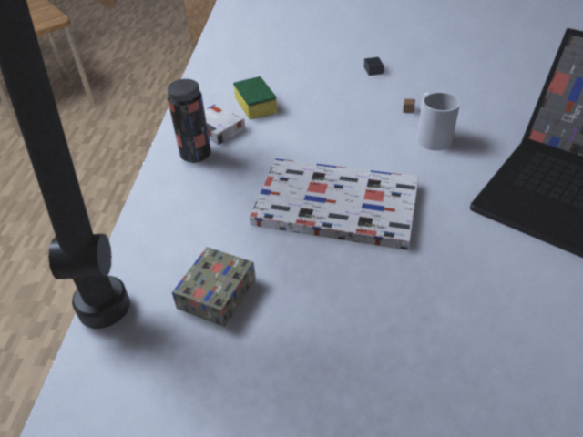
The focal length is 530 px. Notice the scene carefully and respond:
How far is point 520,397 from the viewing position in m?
0.649

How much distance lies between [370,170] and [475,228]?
0.203 m

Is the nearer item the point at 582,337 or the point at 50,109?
the point at 50,109

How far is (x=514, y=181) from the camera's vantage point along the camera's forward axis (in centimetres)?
91.9

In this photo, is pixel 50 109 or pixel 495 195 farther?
pixel 495 195

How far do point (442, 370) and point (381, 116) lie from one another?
585mm

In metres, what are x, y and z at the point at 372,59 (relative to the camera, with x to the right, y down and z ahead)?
(0.186, -0.368, 1.234)

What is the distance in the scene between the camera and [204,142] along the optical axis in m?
0.987

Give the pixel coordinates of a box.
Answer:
(214, 286)

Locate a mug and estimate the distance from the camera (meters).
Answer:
[437,121], 0.968 meters

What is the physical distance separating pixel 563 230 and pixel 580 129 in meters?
0.219

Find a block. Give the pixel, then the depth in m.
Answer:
(373,66), 1.212 m

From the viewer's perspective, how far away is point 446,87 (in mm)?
1175

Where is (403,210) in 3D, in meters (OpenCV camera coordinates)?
(0.180, -0.013, 0.864)

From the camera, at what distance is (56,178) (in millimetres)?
604

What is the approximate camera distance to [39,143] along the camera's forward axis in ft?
1.897

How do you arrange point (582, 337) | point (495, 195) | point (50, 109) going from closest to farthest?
point (50, 109) → point (582, 337) → point (495, 195)

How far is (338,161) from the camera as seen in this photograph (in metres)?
0.998

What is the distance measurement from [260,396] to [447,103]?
25.55 inches

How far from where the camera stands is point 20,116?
0.564m
